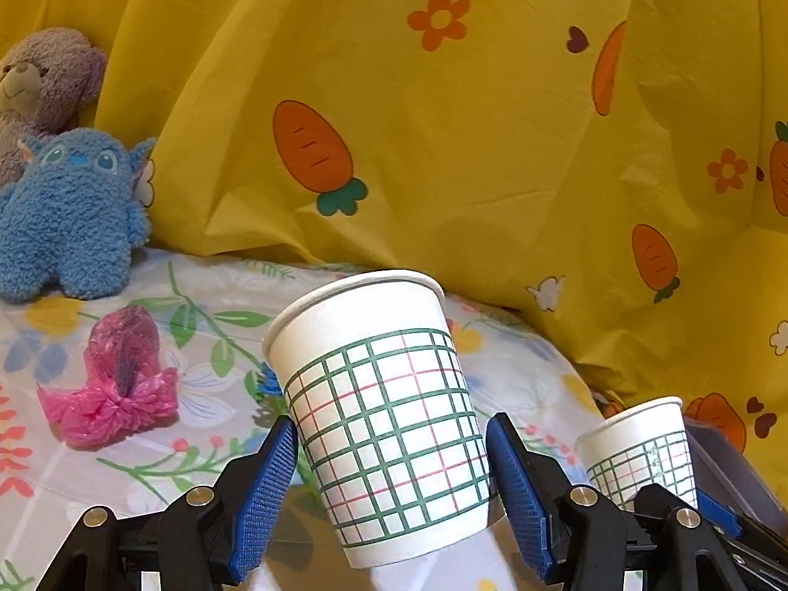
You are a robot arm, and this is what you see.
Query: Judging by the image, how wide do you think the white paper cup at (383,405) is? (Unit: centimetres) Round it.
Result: 5 centimetres
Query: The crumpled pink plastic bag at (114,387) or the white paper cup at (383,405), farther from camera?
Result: the crumpled pink plastic bag
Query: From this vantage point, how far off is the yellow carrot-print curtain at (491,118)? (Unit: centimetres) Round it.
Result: 36 centimetres
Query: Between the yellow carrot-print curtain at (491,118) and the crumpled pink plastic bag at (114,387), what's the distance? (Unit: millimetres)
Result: 419 millimetres
